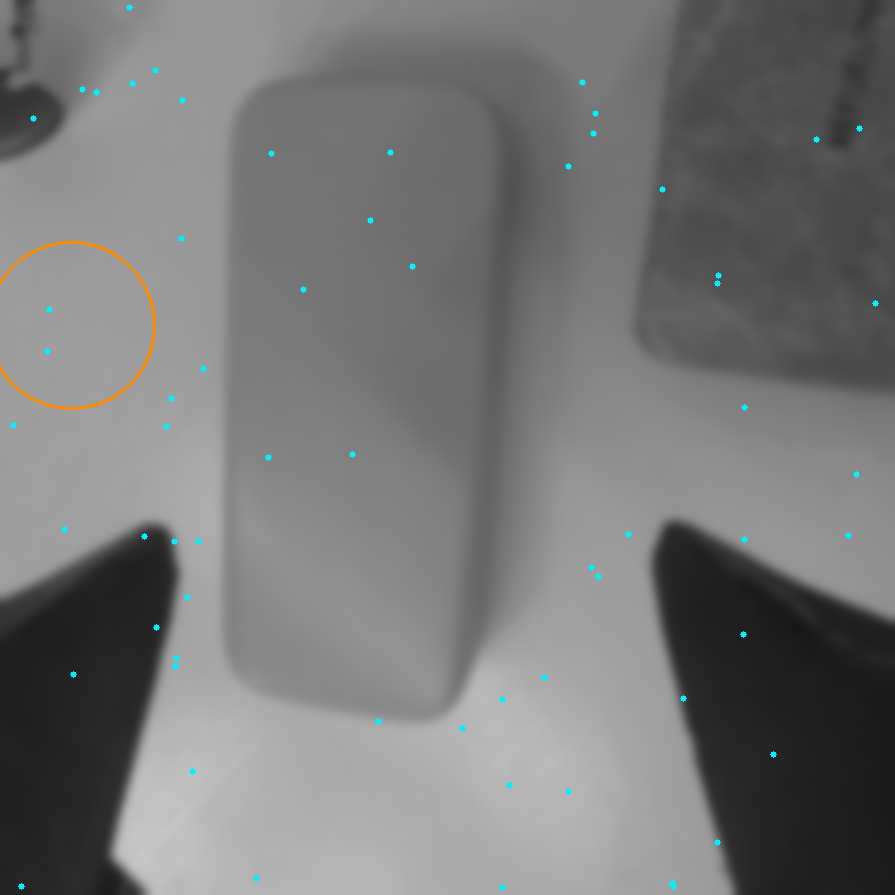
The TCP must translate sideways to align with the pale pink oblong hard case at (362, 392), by 0.5 inches to the left.
